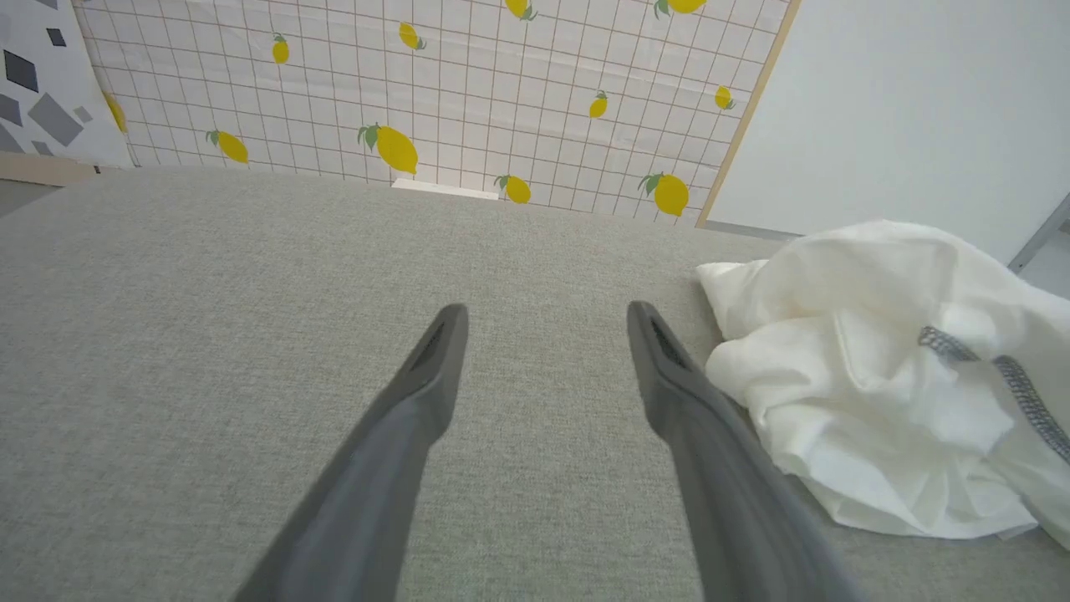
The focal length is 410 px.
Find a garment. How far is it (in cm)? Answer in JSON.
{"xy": [893, 356], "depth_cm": 15.5}
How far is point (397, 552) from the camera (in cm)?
6.4
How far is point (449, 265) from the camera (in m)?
0.27
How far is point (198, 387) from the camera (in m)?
0.17
